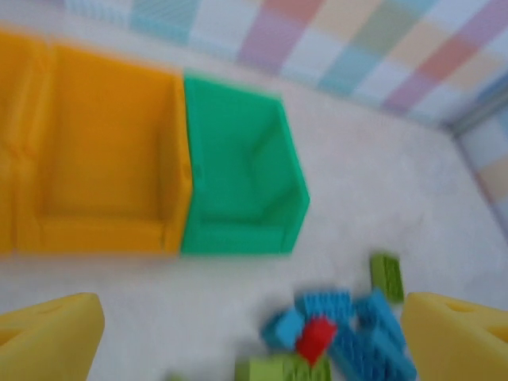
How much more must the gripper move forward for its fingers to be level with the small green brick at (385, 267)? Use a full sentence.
The forward offset of the small green brick at (385, 267) from the gripper's fingertips along the approach axis is 24.4 centimetres.
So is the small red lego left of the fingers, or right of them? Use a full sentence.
With respect to the fingers, the small red lego is located on the right.
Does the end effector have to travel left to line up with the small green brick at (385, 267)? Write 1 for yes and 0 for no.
0
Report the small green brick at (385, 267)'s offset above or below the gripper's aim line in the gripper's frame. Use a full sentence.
The TCP, moving up or down in the gripper's frame to center on the small green brick at (385, 267), needs to go 18.9 centimetres down.
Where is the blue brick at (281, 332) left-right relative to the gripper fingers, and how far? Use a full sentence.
The horizontal offset in the image from the tool tip to the blue brick at (281, 332) is 2.8 centimetres to the right.
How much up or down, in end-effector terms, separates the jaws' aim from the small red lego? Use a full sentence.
The end-effector-frame vertical offset from the gripper line to the small red lego comes out to 17.2 centimetres down.
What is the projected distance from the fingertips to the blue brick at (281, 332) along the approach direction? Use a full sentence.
For the fingertips to be even with the blue brick at (281, 332), the arm must advance 12.8 centimetres.
